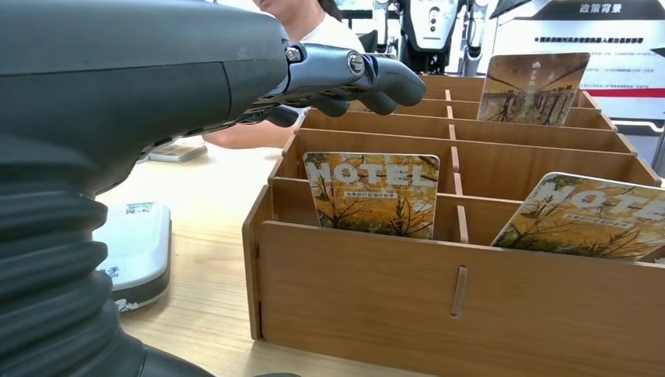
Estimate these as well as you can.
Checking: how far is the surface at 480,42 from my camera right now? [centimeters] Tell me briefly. 202.8cm, roughly.
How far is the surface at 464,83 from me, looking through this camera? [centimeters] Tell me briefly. Its depth is about 25.7cm.
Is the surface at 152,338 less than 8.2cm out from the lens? No
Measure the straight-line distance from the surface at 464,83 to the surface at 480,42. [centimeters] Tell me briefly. Roughly 210.3cm.
